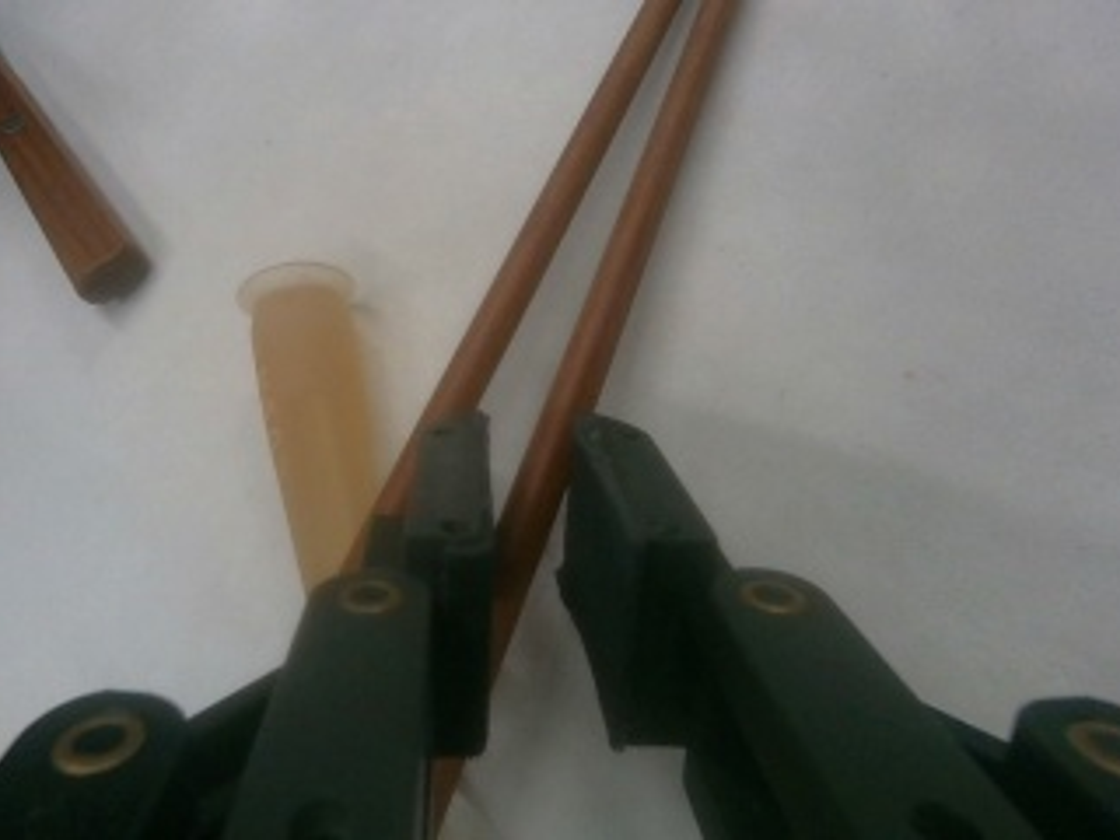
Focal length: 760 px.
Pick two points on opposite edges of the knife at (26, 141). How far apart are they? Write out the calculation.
Physical span ≈ 1.5 cm
Endpoints: (2, 156), (54, 126)
Apparent span = √((54 - 2)² + (156 - 126)²) = 60 px
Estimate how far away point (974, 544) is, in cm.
9.5
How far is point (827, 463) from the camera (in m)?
0.104
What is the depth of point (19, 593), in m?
0.165
